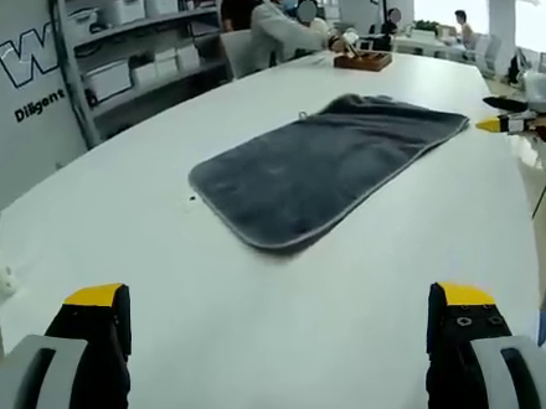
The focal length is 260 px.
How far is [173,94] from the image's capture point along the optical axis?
2609 millimetres

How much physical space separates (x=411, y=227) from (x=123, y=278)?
43.0cm

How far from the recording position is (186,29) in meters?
2.40

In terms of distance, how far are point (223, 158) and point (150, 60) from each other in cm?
248.3

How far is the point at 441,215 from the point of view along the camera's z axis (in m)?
0.35

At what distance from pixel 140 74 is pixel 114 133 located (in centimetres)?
66.1

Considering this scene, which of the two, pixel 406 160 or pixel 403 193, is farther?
pixel 406 160

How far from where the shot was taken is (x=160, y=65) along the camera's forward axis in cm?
204.7

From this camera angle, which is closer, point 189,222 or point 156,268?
point 156,268

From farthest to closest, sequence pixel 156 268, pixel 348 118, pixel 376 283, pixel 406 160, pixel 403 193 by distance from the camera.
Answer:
1. pixel 348 118
2. pixel 406 160
3. pixel 403 193
4. pixel 156 268
5. pixel 376 283

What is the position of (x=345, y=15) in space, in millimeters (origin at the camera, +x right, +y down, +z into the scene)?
(1745, -4423, 4853)

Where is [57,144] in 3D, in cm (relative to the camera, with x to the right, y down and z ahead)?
(-197.2, -47.2, 174.9)

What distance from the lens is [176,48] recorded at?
2114 mm

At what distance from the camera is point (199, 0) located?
232.6 cm

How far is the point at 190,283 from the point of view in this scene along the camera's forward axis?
326 millimetres

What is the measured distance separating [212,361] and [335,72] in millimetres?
1257

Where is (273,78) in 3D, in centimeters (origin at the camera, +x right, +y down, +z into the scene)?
(0.2, -58.6, 112.7)

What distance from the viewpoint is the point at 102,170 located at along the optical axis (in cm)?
62.0

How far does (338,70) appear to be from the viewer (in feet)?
3.81

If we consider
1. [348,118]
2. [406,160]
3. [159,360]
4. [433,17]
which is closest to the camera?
[159,360]

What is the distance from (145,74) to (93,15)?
798 millimetres

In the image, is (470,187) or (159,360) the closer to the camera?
(159,360)

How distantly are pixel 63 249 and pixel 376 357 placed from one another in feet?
1.76
